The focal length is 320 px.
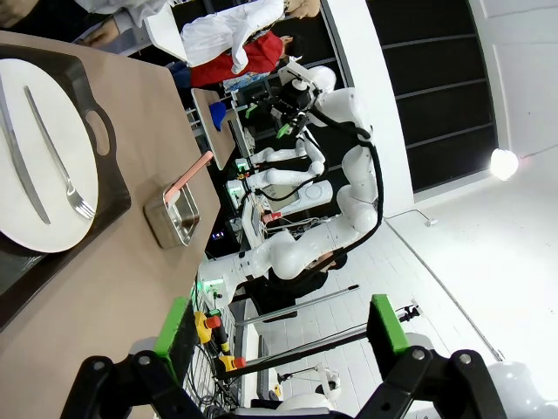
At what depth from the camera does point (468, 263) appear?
3.317 metres

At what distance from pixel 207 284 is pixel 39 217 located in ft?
2.938

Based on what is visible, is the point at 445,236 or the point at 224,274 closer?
the point at 224,274

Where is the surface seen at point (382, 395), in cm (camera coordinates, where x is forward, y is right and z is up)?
(8.2, 3.2, -5.5)

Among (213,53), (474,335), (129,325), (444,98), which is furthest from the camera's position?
(444,98)

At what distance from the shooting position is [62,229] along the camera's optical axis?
0.327m

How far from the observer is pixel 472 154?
492.1 centimetres

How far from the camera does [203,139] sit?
218.9 centimetres

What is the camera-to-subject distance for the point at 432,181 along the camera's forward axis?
5.042 m

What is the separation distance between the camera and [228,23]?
1.521 metres

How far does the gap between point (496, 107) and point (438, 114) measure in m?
1.273

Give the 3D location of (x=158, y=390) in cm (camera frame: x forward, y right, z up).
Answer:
(8.6, -3.8, -5.6)

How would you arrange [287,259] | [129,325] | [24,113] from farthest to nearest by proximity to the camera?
[287,259], [129,325], [24,113]

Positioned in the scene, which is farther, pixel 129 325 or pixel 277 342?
pixel 277 342

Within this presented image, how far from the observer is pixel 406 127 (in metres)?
4.664

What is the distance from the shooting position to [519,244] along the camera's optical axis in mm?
3132

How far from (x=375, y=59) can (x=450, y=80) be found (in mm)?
1436

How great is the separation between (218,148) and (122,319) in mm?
1909

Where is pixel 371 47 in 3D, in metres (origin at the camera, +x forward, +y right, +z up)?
(4.140, 1.396, 2.482)

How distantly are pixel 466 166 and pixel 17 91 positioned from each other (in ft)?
19.828

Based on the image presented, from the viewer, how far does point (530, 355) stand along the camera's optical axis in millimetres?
1921

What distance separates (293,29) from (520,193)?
4.312m

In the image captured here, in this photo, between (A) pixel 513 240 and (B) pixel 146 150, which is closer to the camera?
(B) pixel 146 150
